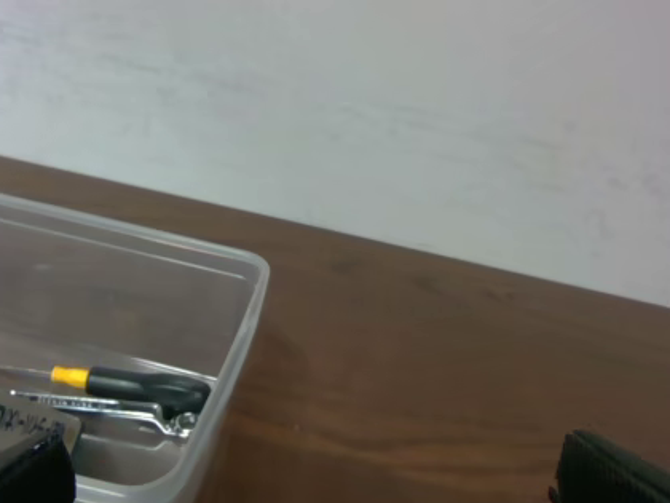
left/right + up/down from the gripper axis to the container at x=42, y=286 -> Left by 17.8 centimetres, down by 7.4 centimetres
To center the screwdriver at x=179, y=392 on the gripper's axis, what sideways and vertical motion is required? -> Left by 8.0 centimetres, down by 12.4 centimetres
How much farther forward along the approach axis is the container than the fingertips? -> Around 24.2 centimetres
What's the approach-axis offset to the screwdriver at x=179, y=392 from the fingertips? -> Around 19.4 centimetres
